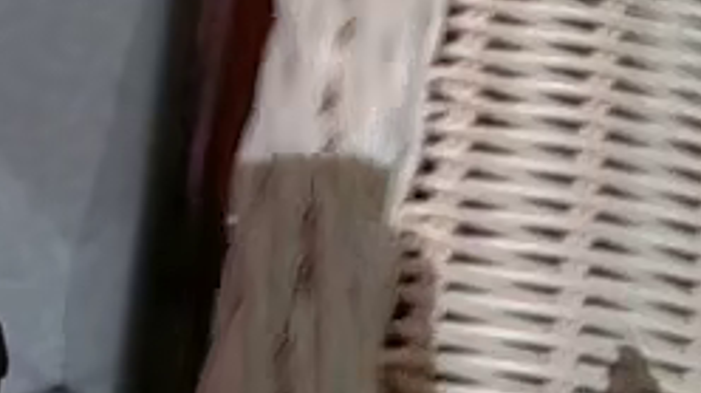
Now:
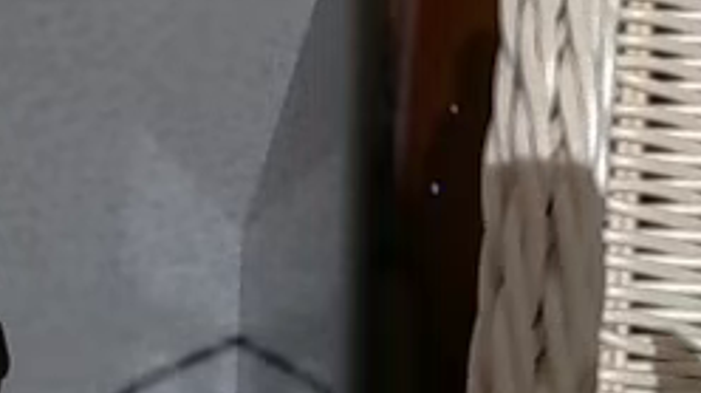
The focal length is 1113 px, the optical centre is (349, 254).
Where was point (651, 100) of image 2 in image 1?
[480, 120]
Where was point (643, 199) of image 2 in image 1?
[462, 229]
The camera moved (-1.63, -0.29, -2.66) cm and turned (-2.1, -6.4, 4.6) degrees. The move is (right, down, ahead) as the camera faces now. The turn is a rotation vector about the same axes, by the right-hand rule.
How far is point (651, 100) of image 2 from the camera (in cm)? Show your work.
Match in image 1: (480, 120)
Lens distortion: small
Corrected for the turn = (480, 120) rotated by (2.1, 6.4, -4.6) degrees = (596, 60)
Disparity in x = 596 − 651 = -55 px
Pixels from centre = 596 − 349 = 247 px
Depth = (focal length × move right − pixels from centre × move ahead) / disparity = (1113 × (-1.63) − 247 × (-2.66)) / (-55) = (-1814.19 − (-657.02)) / (-55) = -1157.17 / (-55) = 21.0 cm
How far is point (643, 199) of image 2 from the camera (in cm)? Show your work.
Match in image 1: (462, 229)
Lens distortion: small
Corrected for the turn = (462, 229) rotated by (2.1, 6.4, -4.6) degrees = (586, 173)
Disparity in x = 586 − 643 = -57 px
Pixels from centre = 586 − 349 = 237 px
Depth = (focal length × move right − pixels from centre × move ahead) / disparity = (1113 × (-1.63) − 237 × (-2.66)) / (-57) = (-1814.19 − (-630.42)) / (-57) = -1183.77 / (-57) = 20.8 cm
